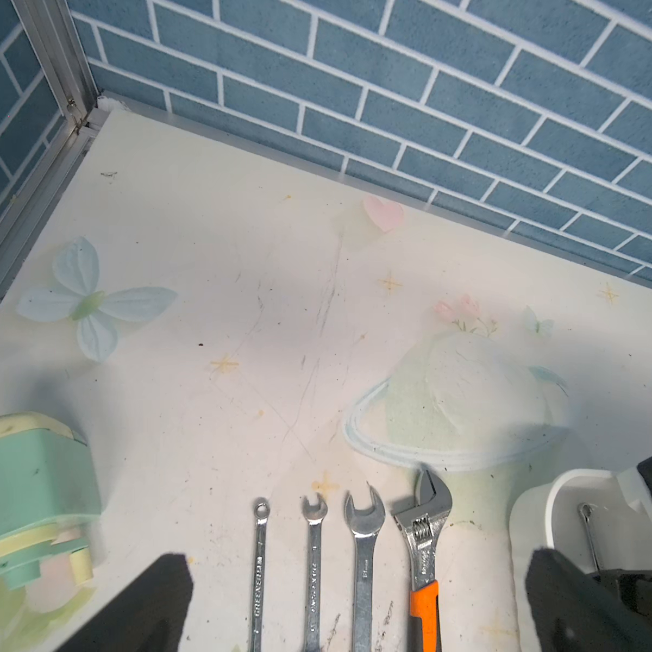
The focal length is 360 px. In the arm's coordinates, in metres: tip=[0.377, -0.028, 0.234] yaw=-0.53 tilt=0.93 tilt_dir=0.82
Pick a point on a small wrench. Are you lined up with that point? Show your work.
Small wrench: at (262, 510)
Where the gripper would land, going straight down: (276, 536)
Error right in the image ~ -0.013 m
Error up in the image ~ 0.018 m
Image right, in the arm's axes = (cos(yaw), sin(yaw)) = (cos(-0.53), sin(-0.53)) = (0.863, -0.506)
Image up, in the arm's axes = (-sin(yaw), cos(yaw)) = (0.506, 0.863)
Move = error right * image right + error up * image up = -0.013 * (0.863, -0.506) + 0.018 * (0.506, 0.863) = (-0.002, 0.022) m
Target = tip + move = (0.377, -0.028) + (-0.002, 0.022) = (0.375, -0.006) m
Distance to move = sqrt((-0.002)**2 + 0.022**2) = 0.022 m
Lined up (within 0.02 m)? 0.022 >= 0.02, so no
